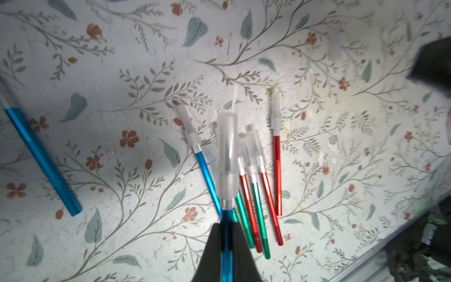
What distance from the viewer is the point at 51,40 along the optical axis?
5.20 inches

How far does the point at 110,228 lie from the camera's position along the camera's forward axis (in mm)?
151

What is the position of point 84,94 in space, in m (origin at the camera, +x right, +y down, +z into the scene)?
(-0.125, -0.038, 0.140)

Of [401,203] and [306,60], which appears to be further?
[401,203]

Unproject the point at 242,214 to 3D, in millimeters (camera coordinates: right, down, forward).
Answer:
(19, 79, 180)

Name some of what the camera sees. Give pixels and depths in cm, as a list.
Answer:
- blue carving knife (226, 217): 8.2 cm

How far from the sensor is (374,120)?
9.51 inches

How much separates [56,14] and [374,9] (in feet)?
1.254

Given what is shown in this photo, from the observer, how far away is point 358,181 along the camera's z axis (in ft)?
0.782

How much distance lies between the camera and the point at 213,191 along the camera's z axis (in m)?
0.169

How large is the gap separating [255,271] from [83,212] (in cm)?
16.4

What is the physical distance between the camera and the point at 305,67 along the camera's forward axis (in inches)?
7.98

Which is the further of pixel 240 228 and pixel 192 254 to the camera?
pixel 192 254

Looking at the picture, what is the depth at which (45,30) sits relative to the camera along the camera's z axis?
13.1cm

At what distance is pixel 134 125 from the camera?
0.499ft

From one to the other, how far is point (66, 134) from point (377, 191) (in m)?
0.407

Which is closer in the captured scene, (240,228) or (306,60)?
(240,228)

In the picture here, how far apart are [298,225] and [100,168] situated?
23.9 cm
